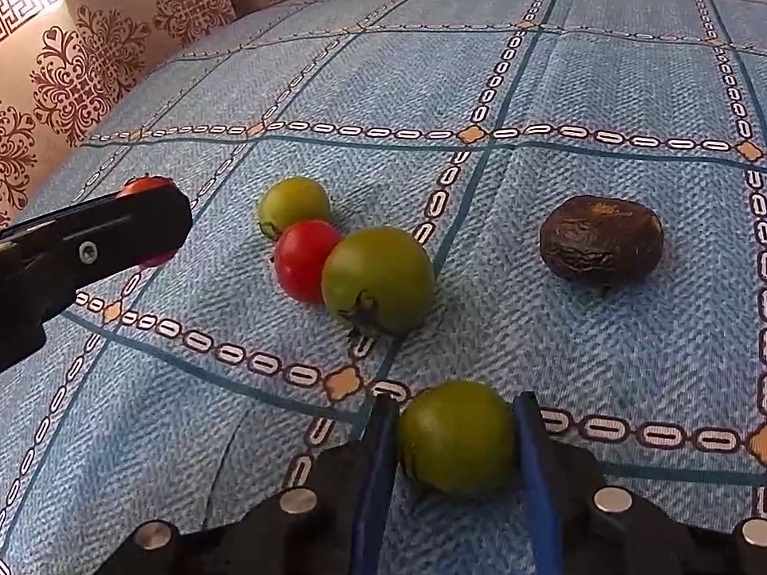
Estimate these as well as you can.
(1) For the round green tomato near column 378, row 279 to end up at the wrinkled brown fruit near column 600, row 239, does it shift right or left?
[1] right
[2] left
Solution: [1]
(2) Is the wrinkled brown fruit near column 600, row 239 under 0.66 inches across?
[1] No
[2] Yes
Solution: [1]
